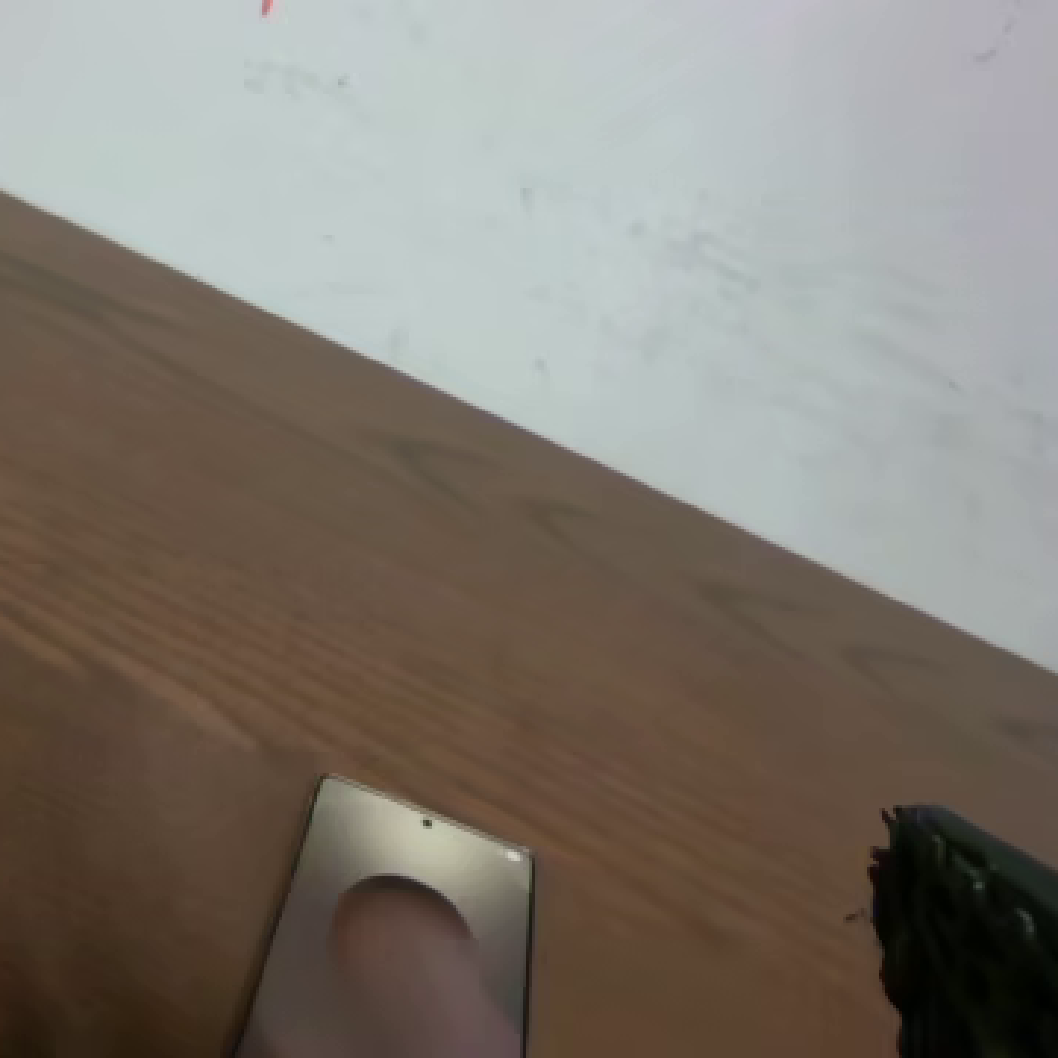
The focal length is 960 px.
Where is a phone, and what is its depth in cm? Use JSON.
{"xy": [395, 968], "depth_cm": 26.9}
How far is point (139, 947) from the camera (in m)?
0.249
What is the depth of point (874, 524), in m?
0.614
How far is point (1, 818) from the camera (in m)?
0.262
